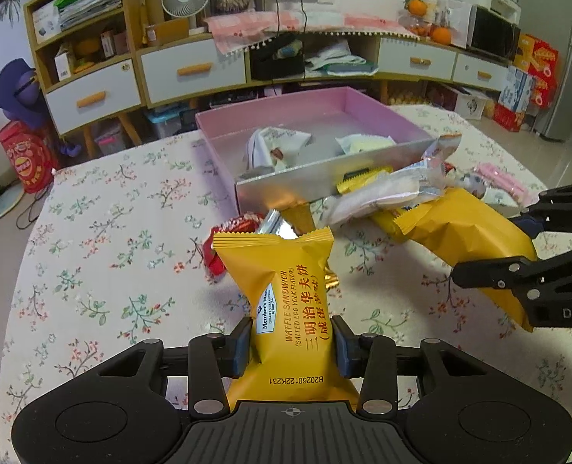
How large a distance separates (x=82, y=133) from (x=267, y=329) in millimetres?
1216

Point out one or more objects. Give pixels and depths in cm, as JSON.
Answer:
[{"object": "wooden cabinet", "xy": [193, 70], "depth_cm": 86.4}]

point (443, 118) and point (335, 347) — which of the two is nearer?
point (335, 347)

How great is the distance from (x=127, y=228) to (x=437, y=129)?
0.493 m

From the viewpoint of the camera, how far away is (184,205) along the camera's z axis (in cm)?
29.9

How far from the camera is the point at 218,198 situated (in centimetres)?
30.3

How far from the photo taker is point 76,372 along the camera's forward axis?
0.166 meters

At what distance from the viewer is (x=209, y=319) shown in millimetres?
205

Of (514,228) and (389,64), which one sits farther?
(389,64)

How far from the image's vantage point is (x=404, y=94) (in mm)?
1316

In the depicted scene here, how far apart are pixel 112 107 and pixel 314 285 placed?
1.069 meters

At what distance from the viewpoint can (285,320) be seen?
0.388 feet

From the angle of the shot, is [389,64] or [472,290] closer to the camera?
[472,290]

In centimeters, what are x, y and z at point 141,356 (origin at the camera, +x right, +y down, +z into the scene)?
(-4.7, 3.9, 7.7)

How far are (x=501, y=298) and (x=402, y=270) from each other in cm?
9.3

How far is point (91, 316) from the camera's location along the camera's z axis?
20.4 centimetres

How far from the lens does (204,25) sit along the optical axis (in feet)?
2.840

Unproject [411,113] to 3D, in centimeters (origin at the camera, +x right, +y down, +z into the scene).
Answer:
(23.6, -23.1, 47.8)
